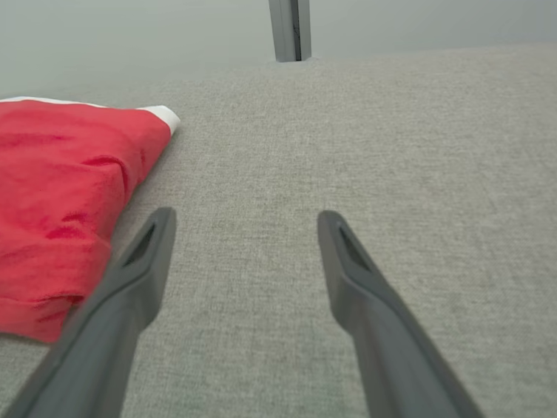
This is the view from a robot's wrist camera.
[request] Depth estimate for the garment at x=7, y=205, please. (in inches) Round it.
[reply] 6 in
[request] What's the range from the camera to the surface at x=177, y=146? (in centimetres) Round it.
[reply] 25 cm
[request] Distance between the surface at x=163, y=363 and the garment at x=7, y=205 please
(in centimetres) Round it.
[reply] 10 cm
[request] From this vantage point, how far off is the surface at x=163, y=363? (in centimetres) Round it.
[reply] 14 cm
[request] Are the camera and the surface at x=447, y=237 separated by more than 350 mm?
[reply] no
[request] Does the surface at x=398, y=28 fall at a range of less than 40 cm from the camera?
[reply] no
